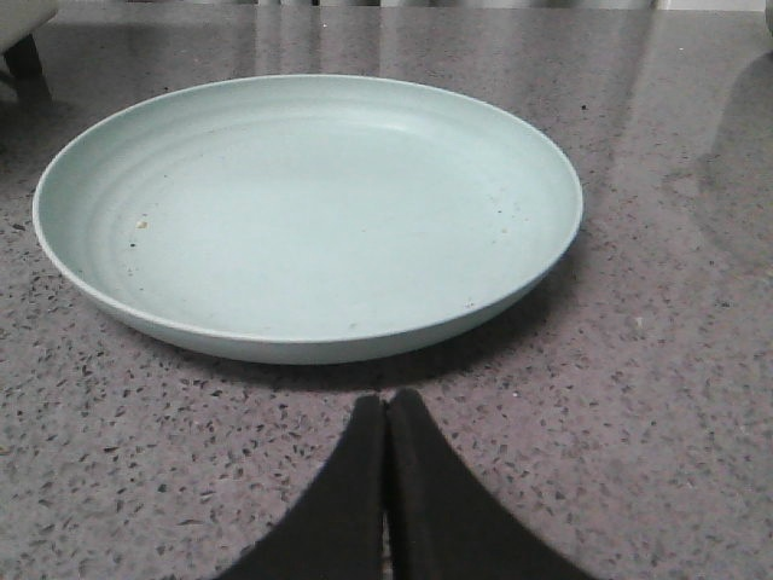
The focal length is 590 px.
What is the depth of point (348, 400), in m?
0.18
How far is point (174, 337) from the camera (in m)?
0.17
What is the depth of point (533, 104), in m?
0.36
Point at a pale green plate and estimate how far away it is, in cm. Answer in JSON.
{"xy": [308, 212], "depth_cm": 25.2}
